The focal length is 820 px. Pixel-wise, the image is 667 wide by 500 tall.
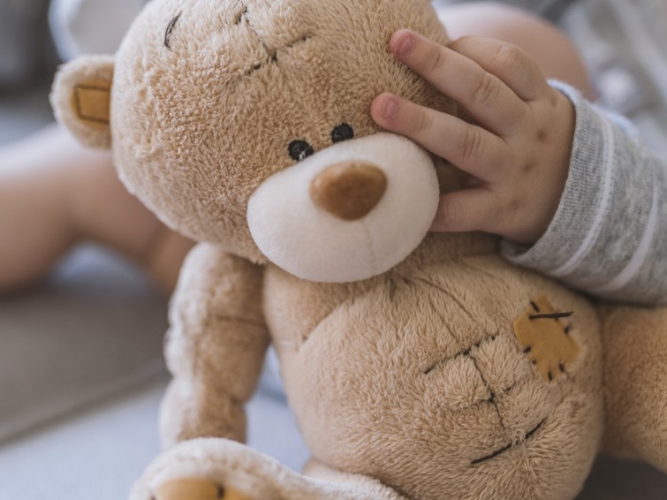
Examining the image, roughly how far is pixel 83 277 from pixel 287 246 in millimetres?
527

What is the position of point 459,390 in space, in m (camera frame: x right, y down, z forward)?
(0.06, 0.07, 0.38)

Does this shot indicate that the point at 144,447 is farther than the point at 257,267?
Yes

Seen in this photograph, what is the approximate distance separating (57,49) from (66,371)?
23.2 inches

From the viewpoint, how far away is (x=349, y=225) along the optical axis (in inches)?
13.9

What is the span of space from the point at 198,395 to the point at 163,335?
35cm

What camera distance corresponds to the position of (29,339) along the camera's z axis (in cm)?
72

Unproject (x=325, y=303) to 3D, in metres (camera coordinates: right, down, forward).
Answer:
(0.00, 0.03, 0.41)

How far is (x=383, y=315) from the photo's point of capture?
398 mm

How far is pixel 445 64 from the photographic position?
39cm

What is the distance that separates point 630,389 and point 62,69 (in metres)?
0.34

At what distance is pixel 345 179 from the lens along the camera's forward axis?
0.35 metres

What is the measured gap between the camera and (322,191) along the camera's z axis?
347 millimetres

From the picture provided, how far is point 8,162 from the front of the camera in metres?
0.78

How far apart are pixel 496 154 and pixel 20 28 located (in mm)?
849

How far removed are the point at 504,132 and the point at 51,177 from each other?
0.49 meters

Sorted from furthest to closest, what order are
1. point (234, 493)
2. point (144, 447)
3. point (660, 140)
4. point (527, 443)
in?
1. point (660, 140)
2. point (144, 447)
3. point (527, 443)
4. point (234, 493)

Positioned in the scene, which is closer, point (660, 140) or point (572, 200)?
point (572, 200)

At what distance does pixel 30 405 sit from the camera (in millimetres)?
687

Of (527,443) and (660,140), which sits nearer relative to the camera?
(527,443)

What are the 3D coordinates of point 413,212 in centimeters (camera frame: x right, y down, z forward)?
(4, -2, 37)

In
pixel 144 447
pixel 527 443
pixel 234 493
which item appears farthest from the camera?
pixel 144 447

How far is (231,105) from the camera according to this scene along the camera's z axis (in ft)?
1.20
